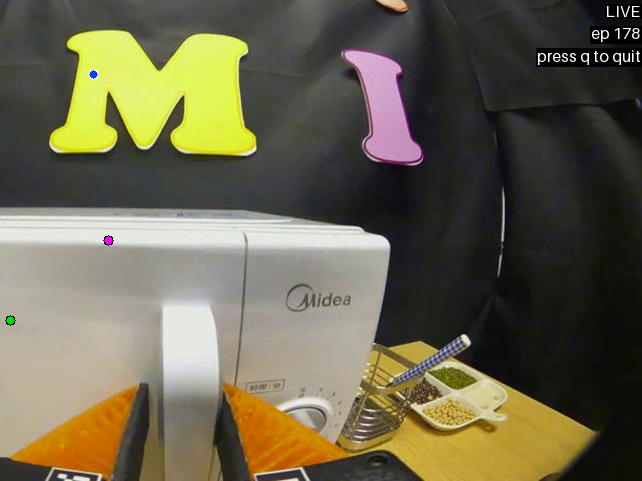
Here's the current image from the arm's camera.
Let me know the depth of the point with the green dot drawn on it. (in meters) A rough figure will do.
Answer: 0.08
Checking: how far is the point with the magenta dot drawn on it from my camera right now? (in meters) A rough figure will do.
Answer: 0.10
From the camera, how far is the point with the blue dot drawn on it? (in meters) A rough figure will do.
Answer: 0.40
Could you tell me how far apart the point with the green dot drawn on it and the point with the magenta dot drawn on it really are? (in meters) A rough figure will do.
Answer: 0.06
